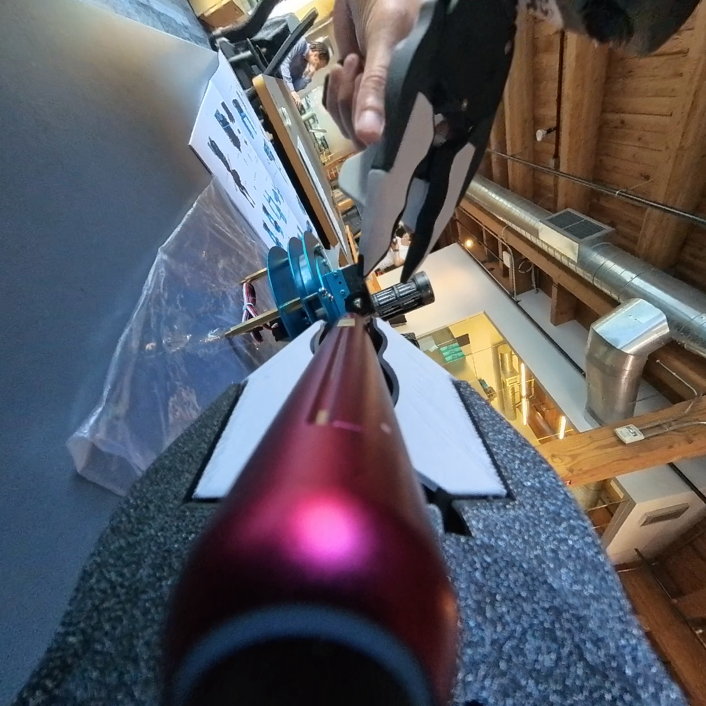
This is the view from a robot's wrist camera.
The picture puts the spot at pixel (667, 44) at a depth of 88 in.
The spot at pixel (153, 157) lies at roughly 8 in from the camera.
Measured point to point, the spot at pixel (25, 217) and the spot at pixel (667, 44) are 157 in apart.
The real-world distance between the spot at pixel (435, 621) and the spot at pixel (153, 157) is approximately 11 in.
The spot at pixel (604, 332) lies at a distance from the spot at pixel (660, 63) of about 83 in.
Measured from the camera, the spot at pixel (604, 332) is 101 in away.
Between the spot at pixel (660, 63) and the spot at pixel (435, 621), the more distant from the lens is the spot at pixel (660, 63).
